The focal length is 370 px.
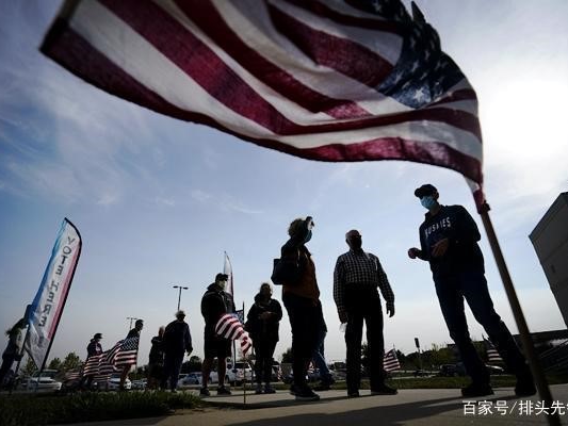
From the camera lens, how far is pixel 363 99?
2.24 metres

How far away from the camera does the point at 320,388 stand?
610 cm

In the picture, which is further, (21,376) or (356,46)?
(21,376)

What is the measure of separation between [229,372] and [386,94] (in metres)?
34.6

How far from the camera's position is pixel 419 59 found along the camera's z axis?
7.56 feet

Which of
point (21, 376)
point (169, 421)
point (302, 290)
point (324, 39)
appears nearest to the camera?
point (324, 39)

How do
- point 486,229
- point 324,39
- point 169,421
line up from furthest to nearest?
point 169,421 > point 324,39 > point 486,229

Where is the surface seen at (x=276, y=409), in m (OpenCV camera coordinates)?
(-0.06, 1.67, 3.10)

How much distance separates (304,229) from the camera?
14.5ft

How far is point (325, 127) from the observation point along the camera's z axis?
2.23m

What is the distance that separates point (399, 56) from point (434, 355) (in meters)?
72.7

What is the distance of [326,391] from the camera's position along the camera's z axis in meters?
5.67

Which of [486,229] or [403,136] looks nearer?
[486,229]

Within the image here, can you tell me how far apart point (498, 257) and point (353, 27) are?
57.9 inches

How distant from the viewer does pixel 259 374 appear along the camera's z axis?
7148 millimetres

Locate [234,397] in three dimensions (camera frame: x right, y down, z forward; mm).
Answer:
(-713, 2681, 5285)

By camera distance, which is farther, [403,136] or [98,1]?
[403,136]

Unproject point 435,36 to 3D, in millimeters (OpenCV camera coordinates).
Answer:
(988, -1153, 2427)

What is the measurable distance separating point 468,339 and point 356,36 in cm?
339

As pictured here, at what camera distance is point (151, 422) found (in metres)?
2.57

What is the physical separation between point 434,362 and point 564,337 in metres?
21.0

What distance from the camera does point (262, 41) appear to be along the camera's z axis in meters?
1.90

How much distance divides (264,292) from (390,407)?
188 inches
